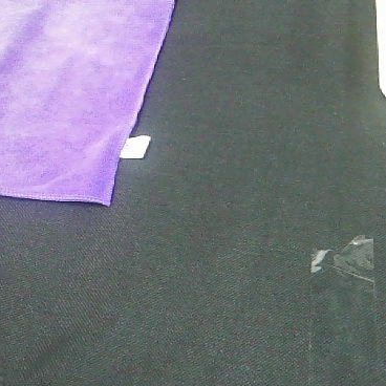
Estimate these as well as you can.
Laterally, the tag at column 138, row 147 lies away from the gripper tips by 4.6 centimeters left.
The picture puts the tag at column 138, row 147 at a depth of 44.4 centimeters.
